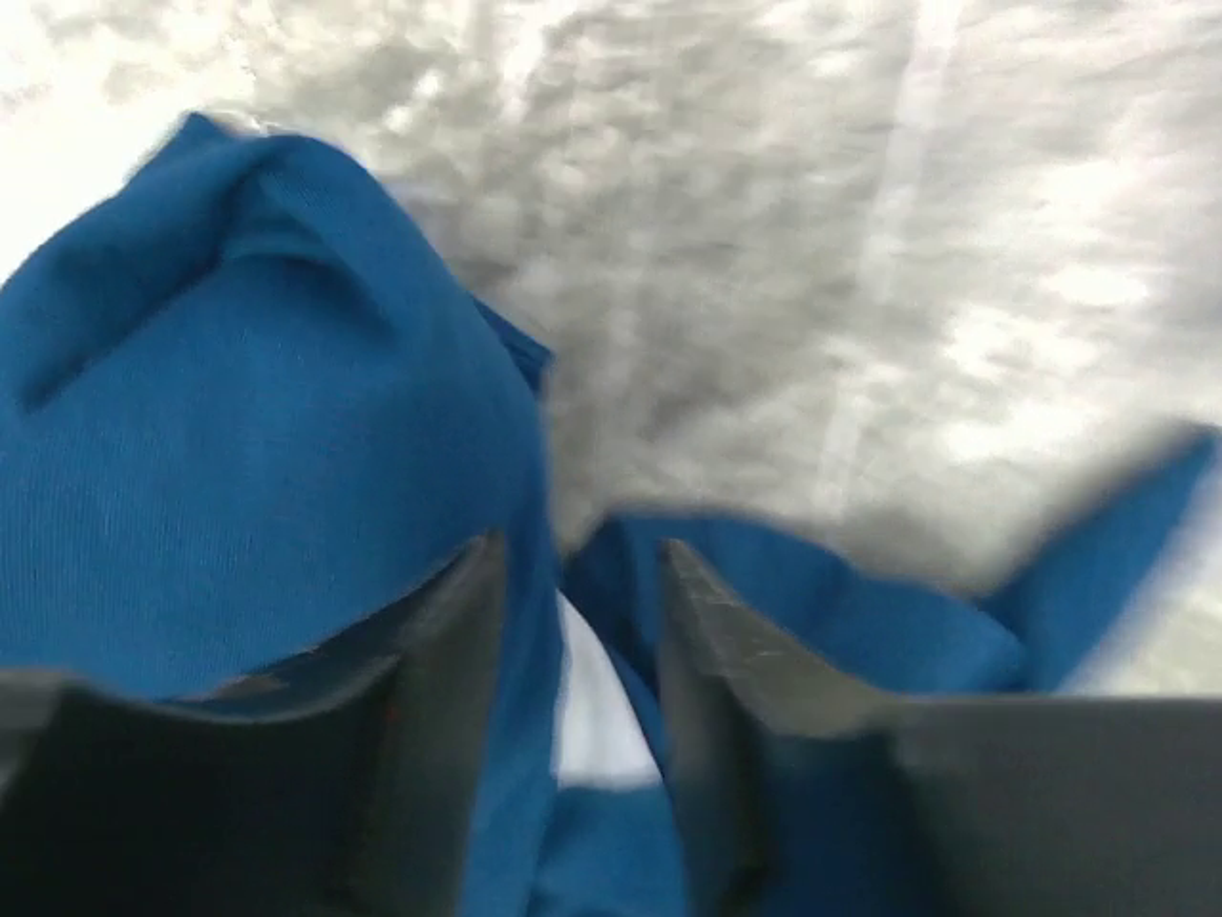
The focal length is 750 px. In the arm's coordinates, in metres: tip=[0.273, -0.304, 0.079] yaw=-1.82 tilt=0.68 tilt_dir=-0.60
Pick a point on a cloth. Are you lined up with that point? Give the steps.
Cloth: at (264, 415)
Spot straight below the gripper: (548, 504)
Offset right in the picture ≈ -0.058 m
Offset up in the picture ≈ 0.028 m
Picture right, in the arm's axes = (cos(yaw), sin(yaw)) = (cos(-1.82), sin(-1.82)) = (-0.247, -0.969)
Picture up, in the arm's axes = (-sin(yaw), cos(yaw)) = (0.969, -0.247)
Move = offset right × picture right + offset up × picture up = -0.058 × (-0.247, -0.969) + 0.028 × (0.969, -0.247) = (0.041, 0.049) m
Goal = tip + move = (0.273, -0.304) + (0.041, 0.049) = (0.314, -0.255) m
Length of the move = √(0.041² + 0.049²) = 0.064 m
Lined up (within 0.02 m)? 0.064 ≥ 0.02, so no
